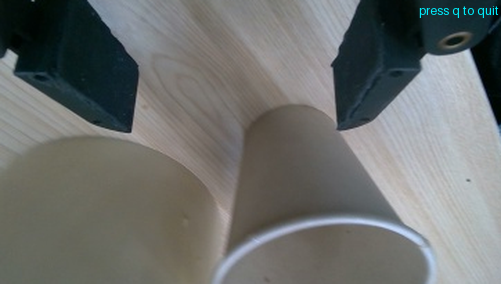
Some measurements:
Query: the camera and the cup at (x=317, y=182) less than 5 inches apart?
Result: Yes.
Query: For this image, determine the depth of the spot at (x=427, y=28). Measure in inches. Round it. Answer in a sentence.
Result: Measured from the camera, the spot at (x=427, y=28) is 2 inches away.
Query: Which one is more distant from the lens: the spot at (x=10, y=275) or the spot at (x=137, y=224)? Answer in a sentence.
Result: Depth comparison of the spot at (x=10, y=275) and the spot at (x=137, y=224): the farther is the spot at (x=137, y=224).
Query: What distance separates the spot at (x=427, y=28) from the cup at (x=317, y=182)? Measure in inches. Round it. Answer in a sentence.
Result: The distance of the spot at (x=427, y=28) from the cup at (x=317, y=182) is about 2 inches.
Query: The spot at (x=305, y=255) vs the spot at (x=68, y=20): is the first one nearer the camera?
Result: No.
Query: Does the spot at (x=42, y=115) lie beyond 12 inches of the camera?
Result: No.
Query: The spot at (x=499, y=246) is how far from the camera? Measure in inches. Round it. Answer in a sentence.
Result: The z-distance from the camera to the spot at (x=499, y=246) is 9 inches.
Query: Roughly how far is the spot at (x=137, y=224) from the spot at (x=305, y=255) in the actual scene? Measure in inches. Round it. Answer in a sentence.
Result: A straight line from the spot at (x=137, y=224) to the spot at (x=305, y=255) would be 3 inches long.
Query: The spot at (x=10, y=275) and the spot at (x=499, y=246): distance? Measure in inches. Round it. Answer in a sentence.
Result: The segment joining the spot at (x=10, y=275) and the spot at (x=499, y=246) has a length of 11 inches.
